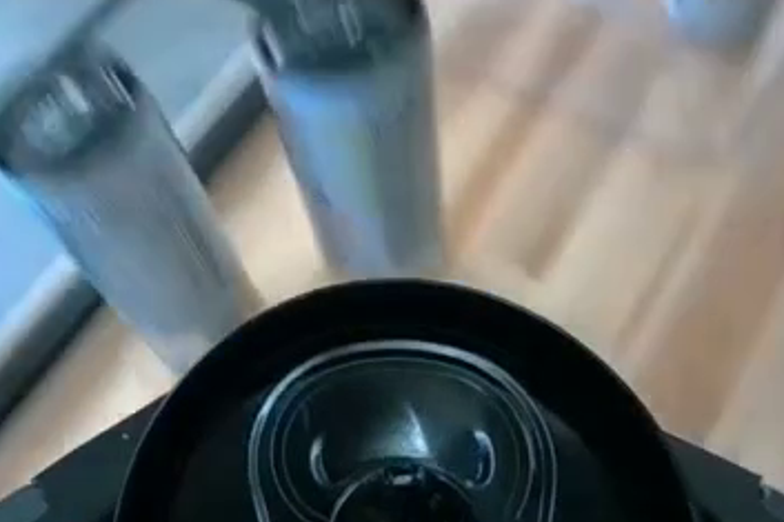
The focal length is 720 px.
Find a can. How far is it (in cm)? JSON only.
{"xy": [78, 138], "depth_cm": 21.9}
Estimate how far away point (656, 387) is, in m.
0.30
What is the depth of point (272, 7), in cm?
22.7
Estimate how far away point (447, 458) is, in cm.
7.6
